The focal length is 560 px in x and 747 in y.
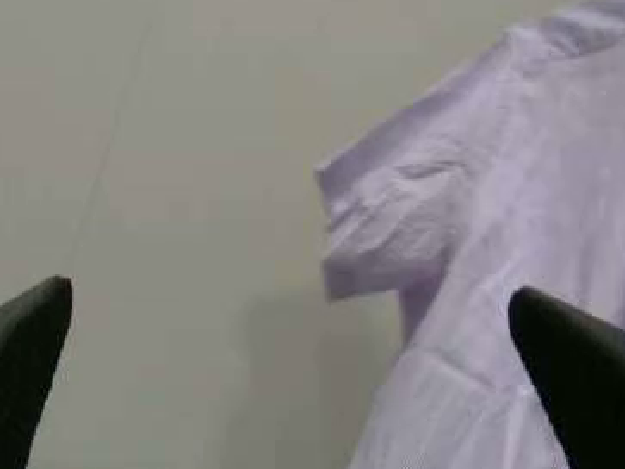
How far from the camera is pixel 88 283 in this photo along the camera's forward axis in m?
0.57

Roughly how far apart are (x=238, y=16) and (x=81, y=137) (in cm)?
19.8

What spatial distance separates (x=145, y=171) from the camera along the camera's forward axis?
58.7 centimetres

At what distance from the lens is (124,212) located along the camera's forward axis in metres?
0.58

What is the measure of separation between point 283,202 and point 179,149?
0.13 m

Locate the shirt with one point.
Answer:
(493, 423)

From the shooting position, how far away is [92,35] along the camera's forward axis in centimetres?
56.0

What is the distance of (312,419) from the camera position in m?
0.68

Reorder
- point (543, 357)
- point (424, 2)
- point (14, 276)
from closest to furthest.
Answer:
point (543, 357) < point (14, 276) < point (424, 2)

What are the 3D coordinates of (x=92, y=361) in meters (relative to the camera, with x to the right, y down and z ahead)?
(-0.236, 0.101, 0.566)

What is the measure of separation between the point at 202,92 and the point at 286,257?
0.557 ft

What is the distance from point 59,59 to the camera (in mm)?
547

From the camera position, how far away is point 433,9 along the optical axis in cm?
73.8

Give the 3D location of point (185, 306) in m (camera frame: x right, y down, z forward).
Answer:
(-0.143, 0.060, 0.608)

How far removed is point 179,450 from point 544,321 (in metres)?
0.55

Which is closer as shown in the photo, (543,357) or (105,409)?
(543,357)

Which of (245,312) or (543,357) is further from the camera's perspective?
(245,312)

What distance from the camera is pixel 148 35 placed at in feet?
1.92
